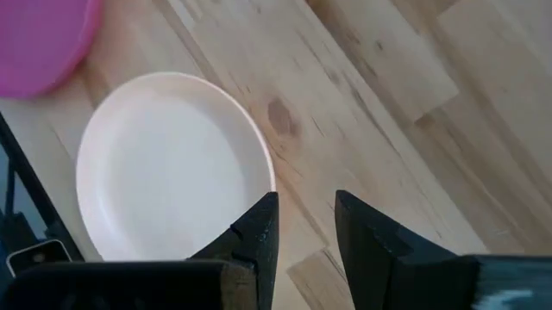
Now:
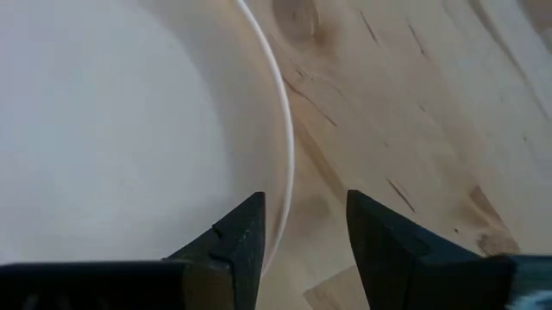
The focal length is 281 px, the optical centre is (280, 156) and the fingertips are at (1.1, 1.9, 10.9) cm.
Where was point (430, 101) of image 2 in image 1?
[349, 162]
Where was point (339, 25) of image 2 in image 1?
[301, 123]
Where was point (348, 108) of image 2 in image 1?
[307, 167]
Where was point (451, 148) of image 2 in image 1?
[363, 189]
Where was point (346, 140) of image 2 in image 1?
[307, 184]
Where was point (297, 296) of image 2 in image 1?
[283, 273]
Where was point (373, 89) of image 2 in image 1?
[320, 156]
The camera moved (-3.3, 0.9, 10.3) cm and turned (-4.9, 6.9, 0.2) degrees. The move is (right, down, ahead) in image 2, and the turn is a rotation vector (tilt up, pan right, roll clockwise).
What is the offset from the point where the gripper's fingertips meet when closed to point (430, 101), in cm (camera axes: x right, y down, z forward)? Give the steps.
Match in image 1: (349, 162)
Lens distortion: small
Corrected for the turn = (349, 162) rotated by (4.9, -6.9, -0.2) degrees = (314, 138)
Shift in x = 314 − 430 = -116 px
Pixels from centre = 314 − 280 = 34 px
Depth = (focal length × move right − pixels from centre × move ahead) ÷ shift = (281 × (-3.3) − 34 × 10.3) ÷ (-116) = (-927.3 − 350.2) ÷ (-116) = -1277.5 ÷ (-116) = 11.0 cm
Right of the camera = (x − centre x) × depth ÷ focal length = (430 − 280) × 11.0 ÷ 281 = 5.9 cm
Down from the camera = (y − centre y) × depth ÷ focal length = (101 − 156) × 11.0 ÷ 281 = -2.2 cm
Offset = (right, down, depth) − fingertips = (5.9, -2.2, 11.0) − (1.1, 1.9, 10.9) = (4.8, -4.1, 0.1) cm
If I closed now, would that point be between the fingertips? no
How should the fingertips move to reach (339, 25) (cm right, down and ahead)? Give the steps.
Match in image 1: (301, 123)
Lens distortion: small
Corrected for the turn = (301, 123) rotated by (4.9, -6.9, -0.2) degrees = (267, 98)
Shift in y = 98 − 25 = 73 px
Pixels from centre = 98 − 156 = -58 px
Depth = (focal length × move down − pixels from centre × move ahead) ÷ shift = (281 × 0.9 − (-58) × 10.3) ÷ 73 = (252.9 − (-597.4)) ÷ 73 = 850.3 ÷ 73 = 11.6 cm
Right of the camera = (x − centre x) × depth ÷ focal length = (339 − 280) × 11.6 ÷ 281 = 2.4 cm
Down from the camera = (y − centre y) × depth ÷ focal length = (25 − 156) × 11.6 ÷ 281 = -5.4 cm
Offset = (right, down, depth) − fingertips = (2.4, -5.4, 11.6) − (1.1, 1.9, 10.9) = (1.3, -7.3, 0.7) cm
If I closed now, would that point be between the fingertips? no
